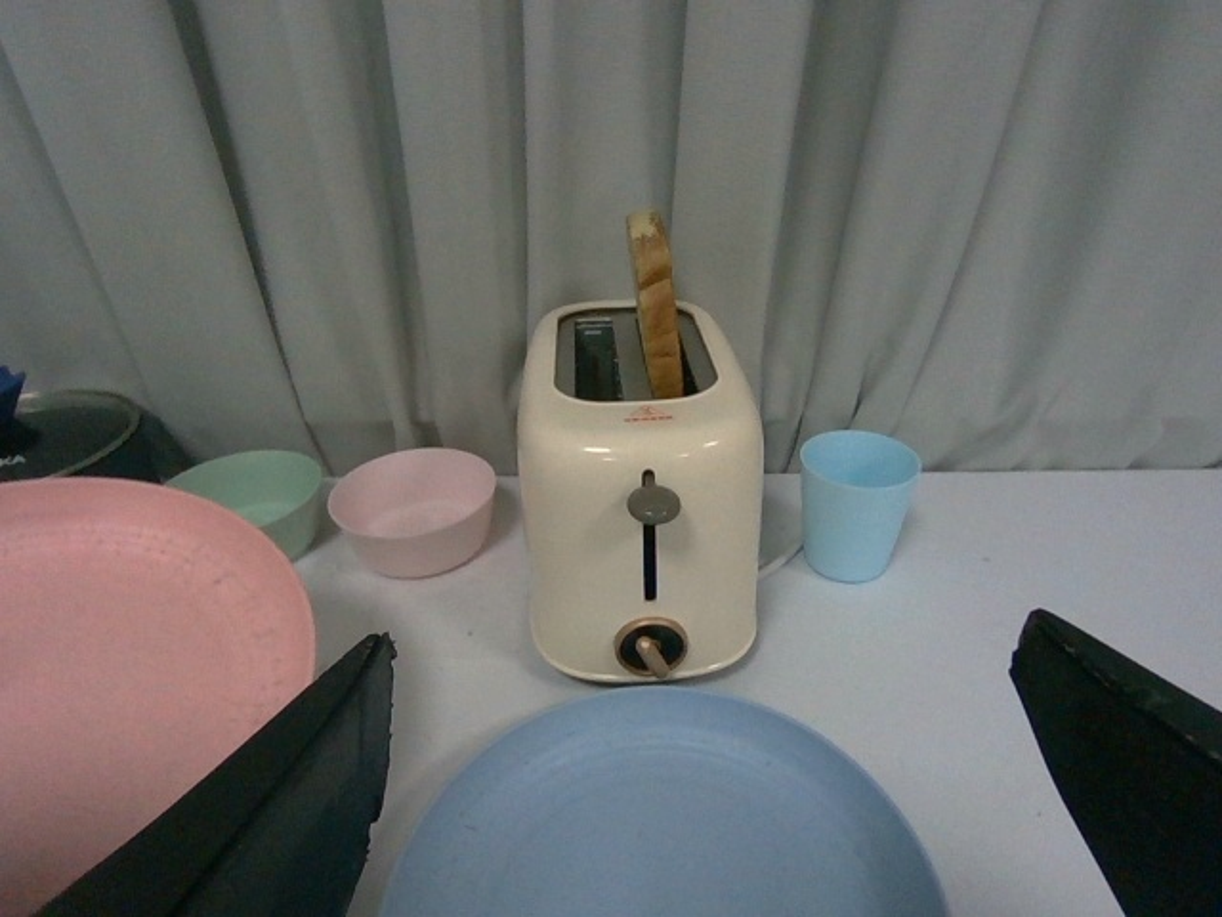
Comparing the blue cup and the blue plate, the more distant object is the blue cup.
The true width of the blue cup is 6.4 cm.
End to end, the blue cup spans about 10.0 cm.
